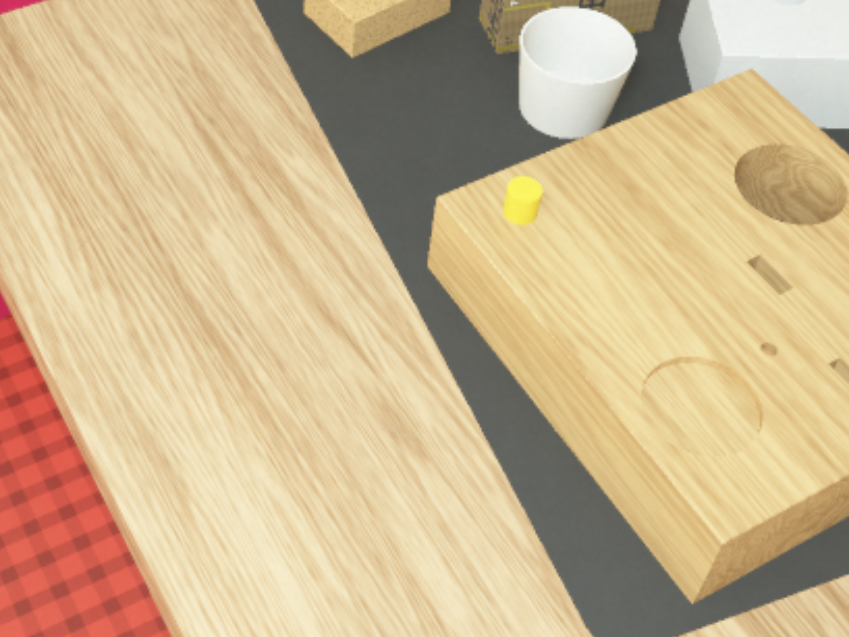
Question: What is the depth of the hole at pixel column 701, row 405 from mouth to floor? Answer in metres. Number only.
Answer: 0.004

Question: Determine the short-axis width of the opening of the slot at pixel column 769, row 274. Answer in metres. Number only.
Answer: 0.008

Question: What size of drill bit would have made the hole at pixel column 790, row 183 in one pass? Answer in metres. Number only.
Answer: 0.046

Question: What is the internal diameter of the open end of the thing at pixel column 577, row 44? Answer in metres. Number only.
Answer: 0.051

